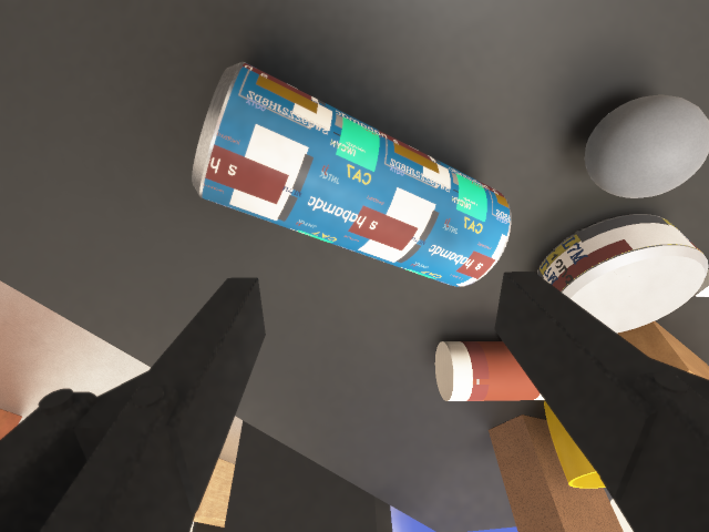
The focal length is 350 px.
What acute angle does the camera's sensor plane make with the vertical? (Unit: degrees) 44
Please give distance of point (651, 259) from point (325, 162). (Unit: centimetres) 18.4
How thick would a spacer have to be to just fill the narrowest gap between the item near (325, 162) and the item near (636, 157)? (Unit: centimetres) 3.8
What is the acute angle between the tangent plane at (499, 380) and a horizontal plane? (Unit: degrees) 44
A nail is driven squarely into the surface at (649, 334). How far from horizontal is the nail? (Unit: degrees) 0
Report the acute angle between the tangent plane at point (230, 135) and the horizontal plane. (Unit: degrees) 30
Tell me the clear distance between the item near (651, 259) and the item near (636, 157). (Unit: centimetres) 3.7
